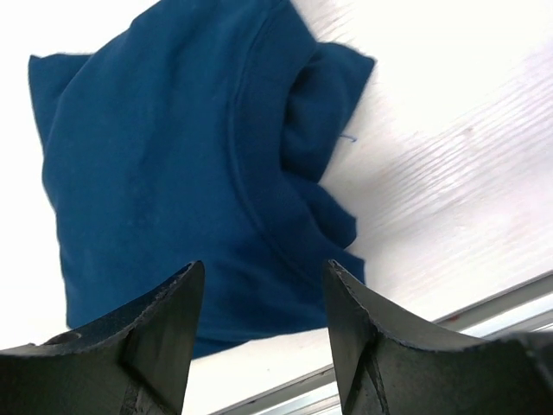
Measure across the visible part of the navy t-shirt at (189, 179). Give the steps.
Real size ≈ 16.8 cm
Endpoints: (42, 179), (320, 179)
Size in the image = 320 − 42 = 278 px
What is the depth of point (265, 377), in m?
0.254
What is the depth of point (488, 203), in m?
0.193
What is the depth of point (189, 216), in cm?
17.8
